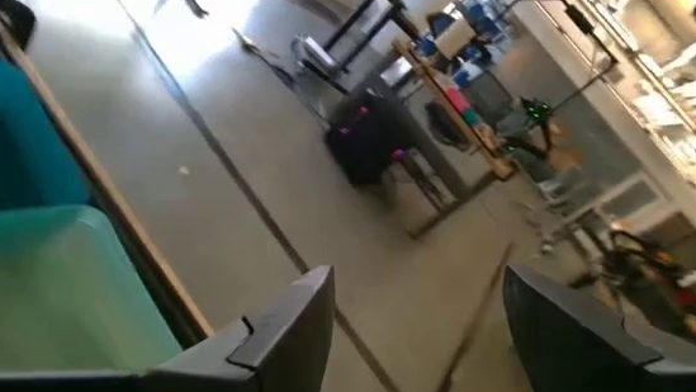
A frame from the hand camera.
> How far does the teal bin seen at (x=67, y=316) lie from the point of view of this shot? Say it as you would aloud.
three hundred seventy-eight millimetres
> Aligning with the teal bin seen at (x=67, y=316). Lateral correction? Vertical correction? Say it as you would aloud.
three hundred eight millimetres left, one hundred sixty-nine millimetres down
